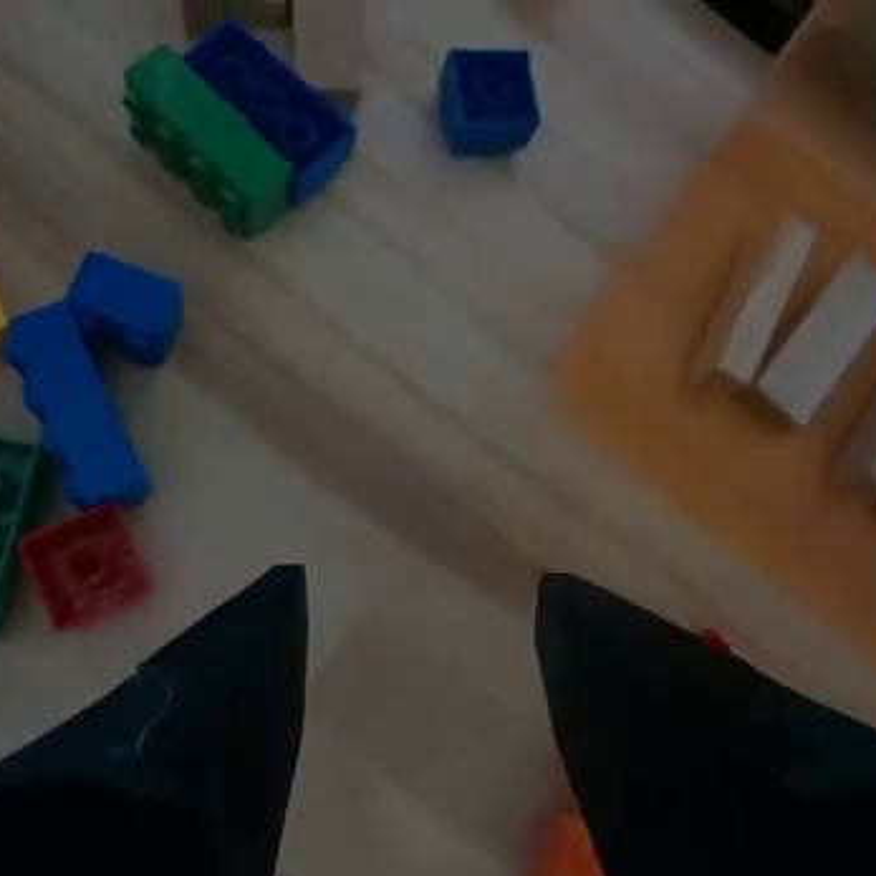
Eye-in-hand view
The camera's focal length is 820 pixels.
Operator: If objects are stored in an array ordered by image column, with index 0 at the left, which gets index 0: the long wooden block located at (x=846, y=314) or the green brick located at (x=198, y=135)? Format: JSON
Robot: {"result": "the green brick"}
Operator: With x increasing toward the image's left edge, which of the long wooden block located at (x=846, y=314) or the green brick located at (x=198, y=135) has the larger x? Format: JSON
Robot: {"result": "the green brick"}
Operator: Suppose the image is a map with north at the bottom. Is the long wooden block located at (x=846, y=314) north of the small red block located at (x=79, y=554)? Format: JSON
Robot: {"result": "no"}
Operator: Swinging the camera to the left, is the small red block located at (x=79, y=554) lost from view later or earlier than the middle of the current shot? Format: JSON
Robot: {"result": "later"}
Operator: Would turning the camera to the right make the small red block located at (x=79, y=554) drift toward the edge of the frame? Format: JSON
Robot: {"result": "yes"}
